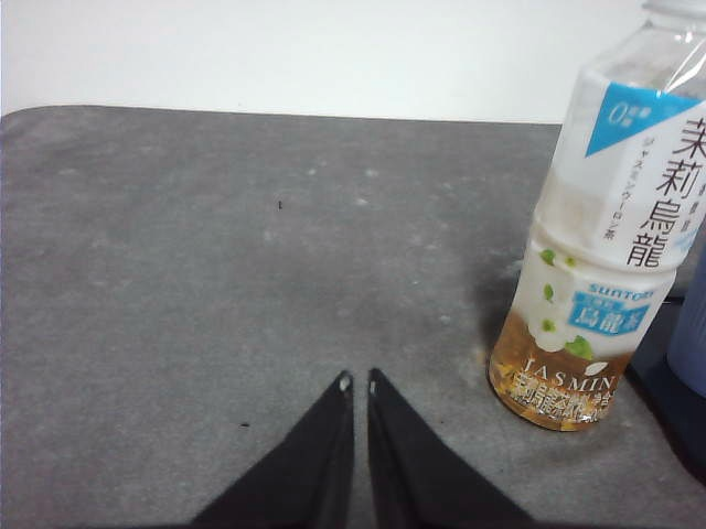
Pixel (209, 144) — depth? Round it.
58 centimeters
nearer the camera? pixel (1, 233) or pixel (286, 120)
pixel (1, 233)
delta depth pixel (652, 454) vs pixel (553, 281)? Round it.
5 centimeters
Distance of pixel (329, 215) from the lens? Round it.
45 centimeters
